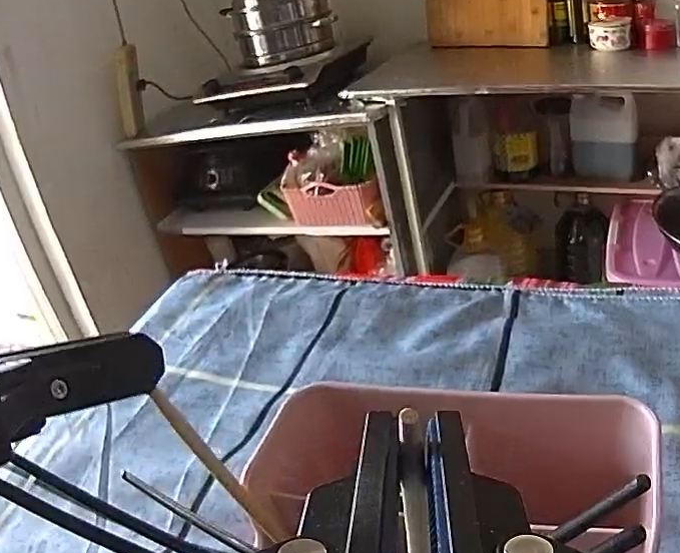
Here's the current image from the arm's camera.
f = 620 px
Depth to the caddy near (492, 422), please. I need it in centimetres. 23.2cm
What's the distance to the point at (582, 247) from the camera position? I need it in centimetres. 149.8cm
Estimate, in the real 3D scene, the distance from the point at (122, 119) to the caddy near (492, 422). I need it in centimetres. 146.8cm
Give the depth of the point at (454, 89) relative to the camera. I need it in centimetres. 111.5cm
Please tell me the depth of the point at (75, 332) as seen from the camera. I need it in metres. 1.530m
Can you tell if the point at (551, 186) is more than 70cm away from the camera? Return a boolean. true
